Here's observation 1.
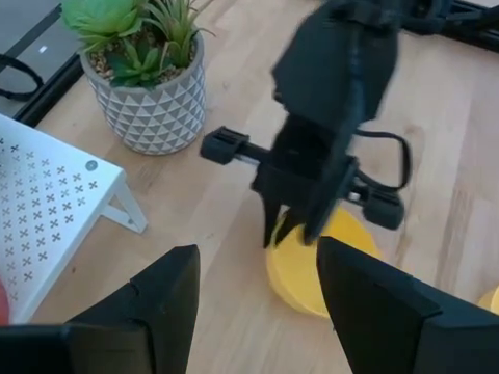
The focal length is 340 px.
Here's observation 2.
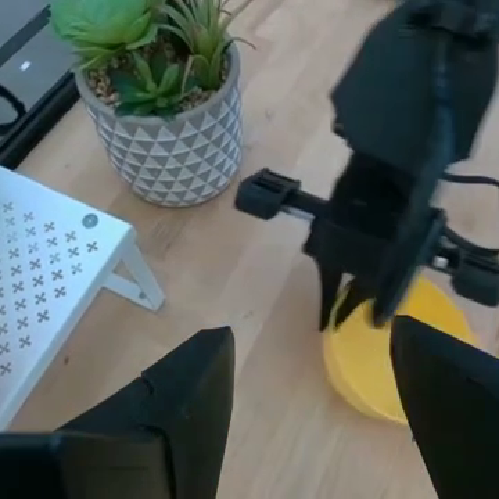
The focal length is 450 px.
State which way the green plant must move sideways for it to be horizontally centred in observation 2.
right

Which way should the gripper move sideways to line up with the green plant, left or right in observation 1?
left

